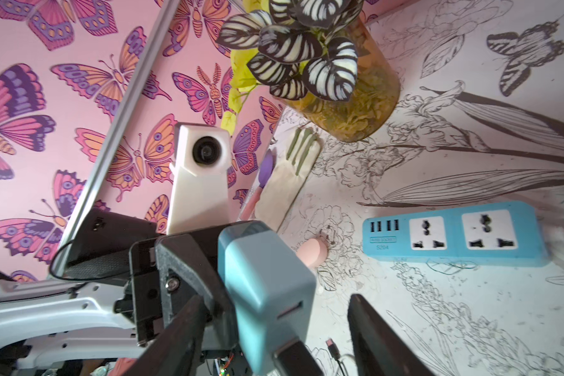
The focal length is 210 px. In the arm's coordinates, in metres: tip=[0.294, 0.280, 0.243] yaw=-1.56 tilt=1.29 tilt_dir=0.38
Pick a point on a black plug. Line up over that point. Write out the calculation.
Black plug: at (293, 357)
Where the gripper would land: (276, 308)
Gap right in the image ≈ 0.004 m
Gap up in the image ≈ -0.016 m
Image right, in the arm's axes = (cos(yaw), sin(yaw)) = (cos(-1.56), sin(-1.56)) = (0.011, -1.000)
Image up, in the arm's axes = (-sin(yaw), cos(yaw)) = (1.000, 0.011)
Move = gap right · image right + gap up · image up = 0.004 · (0.011, -1.000) + (-0.016) · (1.000, 0.011) = (-0.016, -0.004) m
Target = tip + move = (0.294, 0.280) + (-0.016, -0.004) = (0.278, 0.276) m
Distance to move = √((-0.016)² + (-0.004)²) = 0.016 m
Lined up before the move (within 0.02 m)? 0.016 < 0.02, so yes
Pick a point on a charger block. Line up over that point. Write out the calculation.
Charger block: at (267, 289)
Where the gripper would land: (276, 308)
Gap right in the image ≈ 0.015 m, after correcting for the viewing angle (in raw pixels, the point is left of the landing spot)
Gap up in the image ≈ 0.003 m
Image right, in the arm's axes = (cos(yaw), sin(yaw)) = (cos(-1.56), sin(-1.56)) = (0.011, -1.000)
Image up, in the arm's axes = (-sin(yaw), cos(yaw)) = (1.000, 0.011)
Move = gap right · image right + gap up · image up = 0.015 · (0.011, -1.000) + 0.003 · (1.000, 0.011) = (0.003, -0.015) m
Target = tip + move = (0.294, 0.280) + (0.003, -0.015) = (0.297, 0.265) m
Distance to move = √(0.003² + (-0.015)²) = 0.015 m
Lined up before the move (within 0.02 m)? 0.015 < 0.02, so yes
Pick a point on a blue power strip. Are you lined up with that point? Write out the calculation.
Blue power strip: at (453, 234)
Where the gripper would land: (276, 308)
Gap right in the image ≈ 0.039 m
Gap up in the image ≈ 0.080 m
Image right, in the arm's axes = (cos(yaw), sin(yaw)) = (cos(-1.56), sin(-1.56)) = (0.011, -1.000)
Image up, in the arm's axes = (-sin(yaw), cos(yaw)) = (1.000, 0.011)
Move = gap right · image right + gap up · image up = 0.039 · (0.011, -1.000) + 0.080 · (1.000, 0.011) = (0.080, -0.038) m
Target = tip + move = (0.294, 0.280) + (0.080, -0.038) = (0.374, 0.242) m
Distance to move = √(0.080² + (-0.038)²) = 0.089 m
Lined up (within 0.02 m)? 0.089 ≥ 0.02, so no
